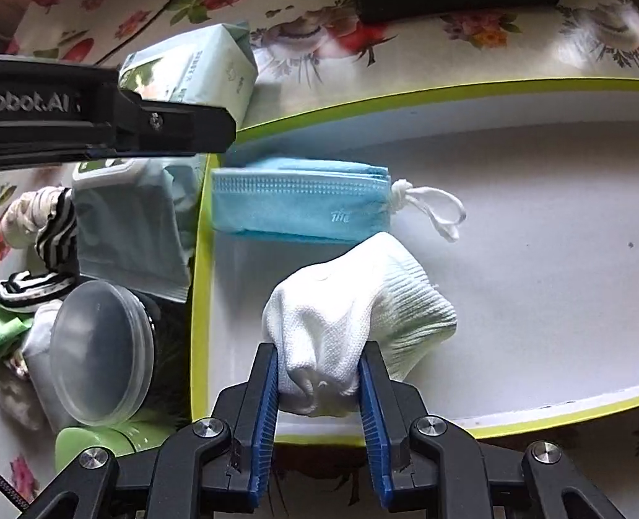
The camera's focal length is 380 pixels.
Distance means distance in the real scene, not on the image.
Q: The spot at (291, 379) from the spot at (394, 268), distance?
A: About 0.055 meters.
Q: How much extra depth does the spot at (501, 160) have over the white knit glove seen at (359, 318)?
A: About 0.063 meters.
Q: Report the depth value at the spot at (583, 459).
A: About 0.128 meters.
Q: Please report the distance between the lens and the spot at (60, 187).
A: About 0.274 meters.
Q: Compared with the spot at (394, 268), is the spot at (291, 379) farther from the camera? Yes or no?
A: No.
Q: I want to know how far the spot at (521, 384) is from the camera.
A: About 0.147 meters.
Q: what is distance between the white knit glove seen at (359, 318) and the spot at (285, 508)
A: About 0.122 meters.
